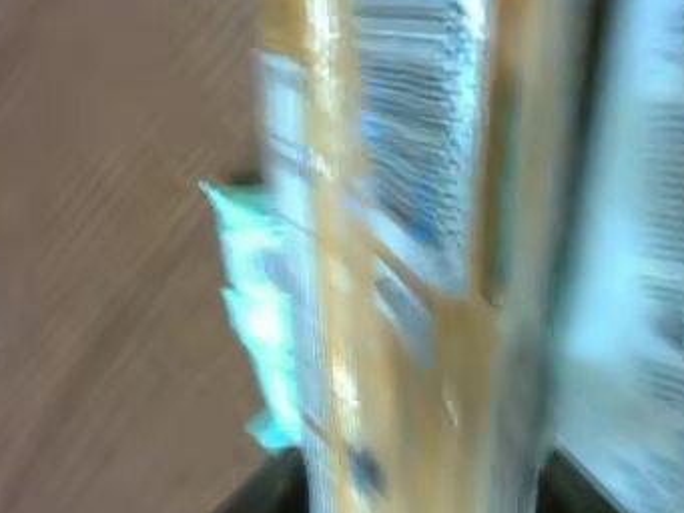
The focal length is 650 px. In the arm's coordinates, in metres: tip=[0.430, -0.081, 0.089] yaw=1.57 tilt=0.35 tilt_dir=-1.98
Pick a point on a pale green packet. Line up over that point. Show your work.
Pale green packet: pixel (253, 247)
Going straight down, the gripper lands at: (530, 279)
Offset right in the picture: about -0.074 m
Offset up in the picture: about 0.008 m
Picture right, in the arm's axes = (cos(yaw), sin(yaw)) = (cos(1.57), sin(1.57)) = (0.001, 1.000)
Picture up, in the arm's axes = (-sin(yaw), cos(yaw)) = (-1.000, 0.001)
Move = offset right * picture right + offset up * picture up = -0.074 * (0.001, 1.000) + 0.008 * (-1.000, 0.001) = (-0.008, -0.074) m
Goal = tip + move = (0.430, -0.081) + (-0.008, -0.074) = (0.422, -0.155) m
Length of the move = sqrt((-0.008)^2 + (-0.074)^2) = 0.074 m
Lined up already (within 0.02 m)? 0.074 >= 0.02, so no
